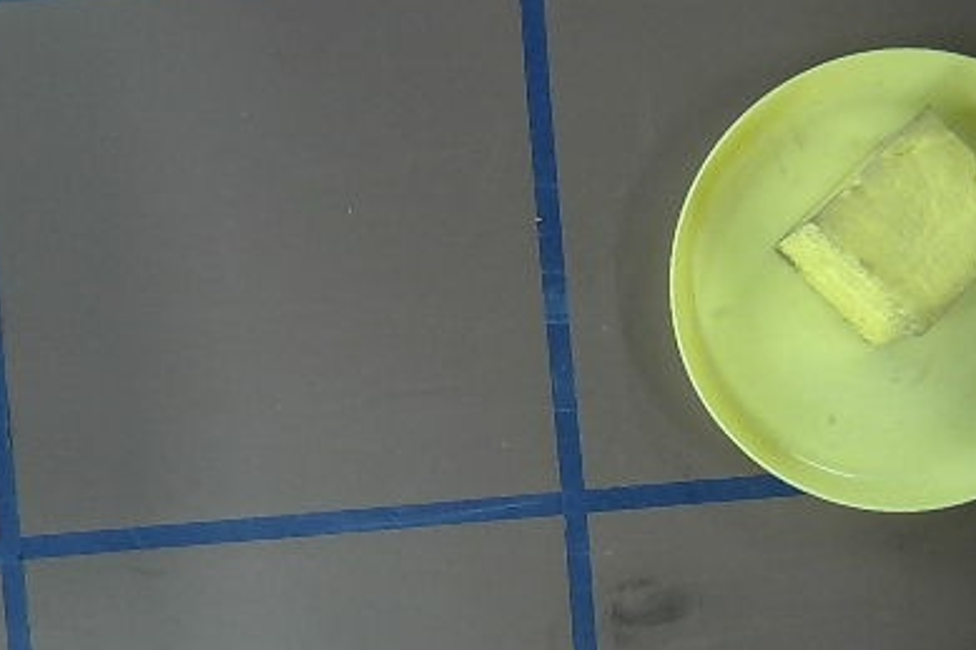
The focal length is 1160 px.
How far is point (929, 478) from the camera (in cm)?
47.6
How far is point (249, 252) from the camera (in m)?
0.49
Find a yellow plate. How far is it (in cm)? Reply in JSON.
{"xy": [947, 415], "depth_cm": 48.0}
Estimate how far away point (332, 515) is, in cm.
49.5
